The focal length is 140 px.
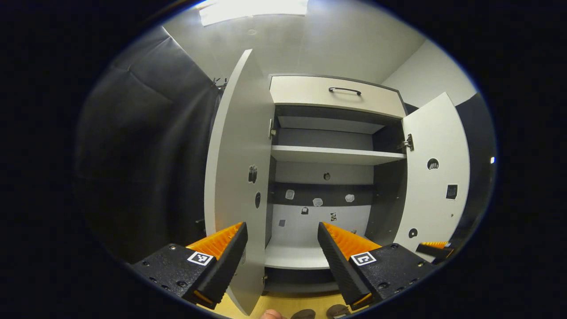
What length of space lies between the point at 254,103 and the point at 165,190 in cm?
66.6

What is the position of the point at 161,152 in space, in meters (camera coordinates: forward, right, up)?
(0.512, -0.603, 0.049)

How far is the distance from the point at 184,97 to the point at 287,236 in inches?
40.93

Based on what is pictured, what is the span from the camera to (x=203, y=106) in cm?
79.0

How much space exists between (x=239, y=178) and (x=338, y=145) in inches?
21.31

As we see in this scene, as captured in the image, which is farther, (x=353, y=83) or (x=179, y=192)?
(x=179, y=192)

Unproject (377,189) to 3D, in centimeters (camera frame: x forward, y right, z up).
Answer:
(55.7, 45.1, -15.8)

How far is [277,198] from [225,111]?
0.52 m

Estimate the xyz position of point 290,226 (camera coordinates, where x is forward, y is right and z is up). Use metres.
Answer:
(0.597, 0.033, -0.349)

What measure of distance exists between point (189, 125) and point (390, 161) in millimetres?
1053

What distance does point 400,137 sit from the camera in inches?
16.10

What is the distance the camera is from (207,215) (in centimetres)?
14.5

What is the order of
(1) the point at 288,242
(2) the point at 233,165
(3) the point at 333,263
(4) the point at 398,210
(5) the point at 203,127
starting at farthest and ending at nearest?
(5) the point at 203,127, (1) the point at 288,242, (4) the point at 398,210, (2) the point at 233,165, (3) the point at 333,263

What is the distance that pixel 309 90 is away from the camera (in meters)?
0.43

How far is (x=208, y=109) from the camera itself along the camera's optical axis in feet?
2.77

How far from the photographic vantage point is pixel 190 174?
2.302 feet

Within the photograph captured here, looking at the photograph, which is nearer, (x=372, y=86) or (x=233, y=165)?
(x=233, y=165)

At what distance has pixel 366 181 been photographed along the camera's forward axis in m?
0.61

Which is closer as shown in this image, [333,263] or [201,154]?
[333,263]

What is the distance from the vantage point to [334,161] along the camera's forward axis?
0.54 metres

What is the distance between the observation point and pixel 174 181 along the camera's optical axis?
0.59 metres

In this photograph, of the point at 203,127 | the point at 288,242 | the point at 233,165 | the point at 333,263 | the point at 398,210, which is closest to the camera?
the point at 333,263

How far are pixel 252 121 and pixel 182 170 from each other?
0.65 metres
